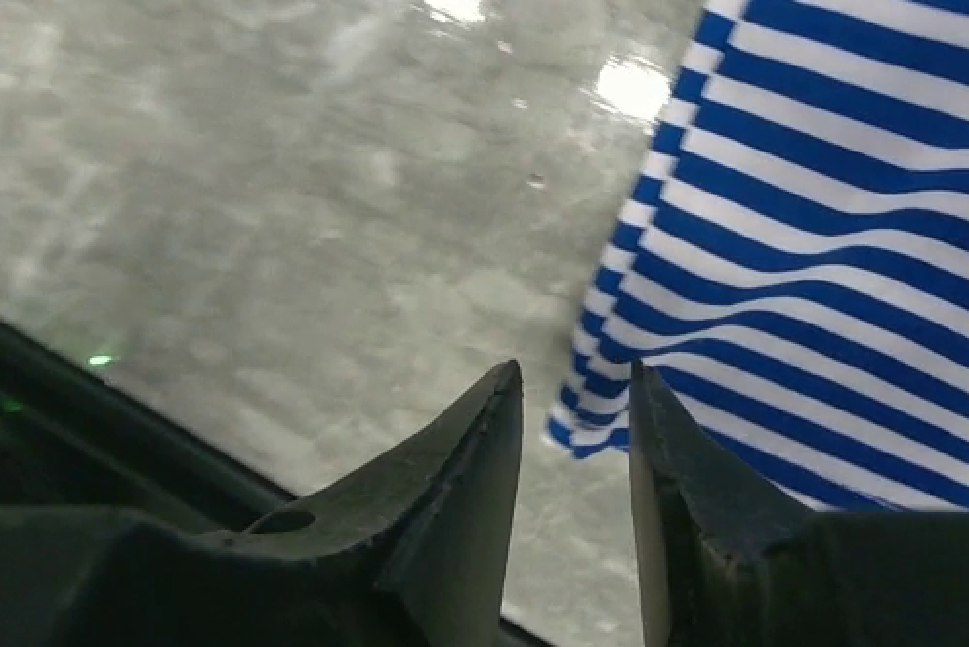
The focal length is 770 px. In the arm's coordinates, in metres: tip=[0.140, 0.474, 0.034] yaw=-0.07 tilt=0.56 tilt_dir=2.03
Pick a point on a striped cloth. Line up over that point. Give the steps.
Striped cloth: at (907, 258)
Where the gripper would land: (600, 346)
Gap right in the image ≈ 0.058 m
Gap up in the image ≈ 0.025 m
Image right, in the arm's axes = (cos(yaw), sin(yaw)) = (cos(-0.07), sin(-0.07)) = (0.998, -0.070)
Image up, in the arm's axes = (-sin(yaw), cos(yaw)) = (0.070, 0.998)
Move = gap right × image right + gap up × image up = 0.058 × (0.998, -0.070) + 0.025 × (0.070, 0.998) = (0.060, 0.021) m
Goal = tip + move = (0.140, 0.474) + (0.060, 0.021) = (0.200, 0.495) m
Length of the move = √(0.060² + 0.021²) = 0.064 m
Lined up to begin with (within 0.02 m)? 0.064 ≥ 0.02, so no
